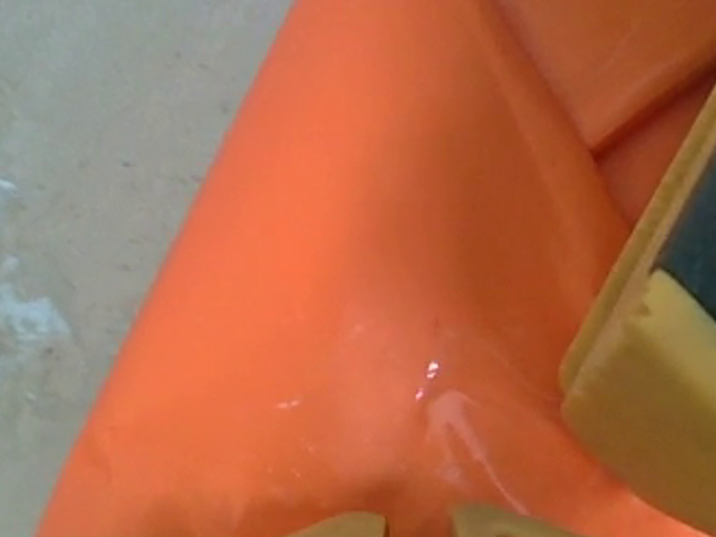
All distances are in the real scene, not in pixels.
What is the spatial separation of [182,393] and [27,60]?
209mm

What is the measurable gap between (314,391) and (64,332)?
0.18 metres

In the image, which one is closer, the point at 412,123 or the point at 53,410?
the point at 412,123

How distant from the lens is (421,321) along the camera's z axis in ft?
0.33

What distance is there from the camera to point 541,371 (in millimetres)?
99

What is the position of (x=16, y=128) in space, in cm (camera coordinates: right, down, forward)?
(-10.7, -4.4, 27.1)

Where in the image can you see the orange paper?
[351, 215]

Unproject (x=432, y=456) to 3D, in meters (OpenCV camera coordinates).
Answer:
(0.009, 0.021, 0.097)

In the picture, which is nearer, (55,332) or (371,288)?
(371,288)

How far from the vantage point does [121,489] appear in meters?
0.10

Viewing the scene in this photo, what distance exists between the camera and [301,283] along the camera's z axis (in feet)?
0.33

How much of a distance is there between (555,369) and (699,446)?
3.2cm

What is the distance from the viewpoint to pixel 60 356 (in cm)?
25.7

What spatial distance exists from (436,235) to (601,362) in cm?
3.3

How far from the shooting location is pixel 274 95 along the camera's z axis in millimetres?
109

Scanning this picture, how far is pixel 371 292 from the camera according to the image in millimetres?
100

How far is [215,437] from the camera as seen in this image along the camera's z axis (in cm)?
10.0
